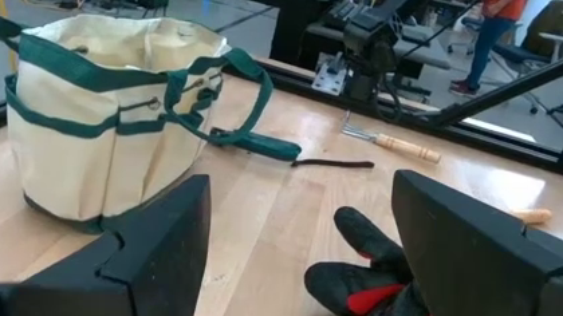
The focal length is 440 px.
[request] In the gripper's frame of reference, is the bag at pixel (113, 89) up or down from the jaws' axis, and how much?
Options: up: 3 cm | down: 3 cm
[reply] down: 3 cm
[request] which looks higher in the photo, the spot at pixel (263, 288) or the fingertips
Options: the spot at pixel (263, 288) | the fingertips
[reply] the fingertips
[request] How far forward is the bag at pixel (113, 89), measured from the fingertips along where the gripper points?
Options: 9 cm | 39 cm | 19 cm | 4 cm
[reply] 19 cm
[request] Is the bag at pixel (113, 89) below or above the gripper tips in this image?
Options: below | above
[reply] above
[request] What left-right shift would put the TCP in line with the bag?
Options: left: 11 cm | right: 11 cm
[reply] left: 11 cm
